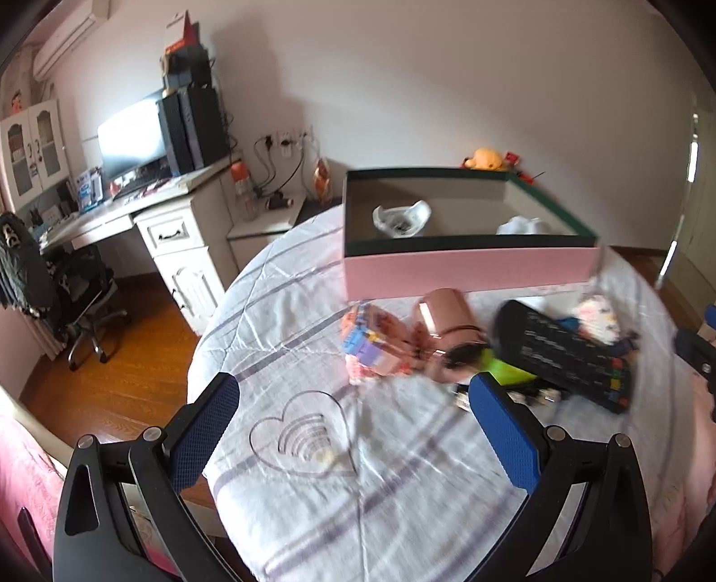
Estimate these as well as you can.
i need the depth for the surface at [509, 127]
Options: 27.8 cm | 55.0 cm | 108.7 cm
108.7 cm
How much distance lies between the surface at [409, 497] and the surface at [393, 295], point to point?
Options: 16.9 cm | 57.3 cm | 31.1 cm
16.9 cm
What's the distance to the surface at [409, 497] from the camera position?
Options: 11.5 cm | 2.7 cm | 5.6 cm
11.5 cm
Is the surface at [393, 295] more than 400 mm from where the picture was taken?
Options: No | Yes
No
